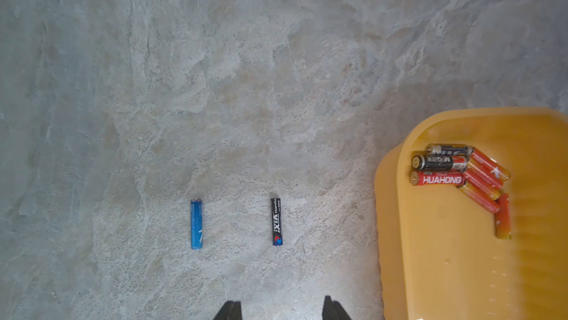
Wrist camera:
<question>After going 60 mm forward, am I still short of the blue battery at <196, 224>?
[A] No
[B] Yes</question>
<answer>B</answer>
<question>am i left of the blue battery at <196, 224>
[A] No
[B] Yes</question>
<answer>A</answer>
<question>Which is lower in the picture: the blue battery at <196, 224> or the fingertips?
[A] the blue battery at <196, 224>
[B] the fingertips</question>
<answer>B</answer>
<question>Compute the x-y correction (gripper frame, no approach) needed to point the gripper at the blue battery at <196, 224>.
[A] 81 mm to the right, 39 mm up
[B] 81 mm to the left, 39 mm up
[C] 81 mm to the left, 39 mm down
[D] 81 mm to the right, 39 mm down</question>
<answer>C</answer>
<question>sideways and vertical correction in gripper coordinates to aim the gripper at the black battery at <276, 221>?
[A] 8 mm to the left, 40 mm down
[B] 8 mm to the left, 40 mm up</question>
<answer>A</answer>
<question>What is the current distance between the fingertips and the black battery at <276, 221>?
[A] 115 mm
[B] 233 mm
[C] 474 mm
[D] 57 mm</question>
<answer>A</answer>
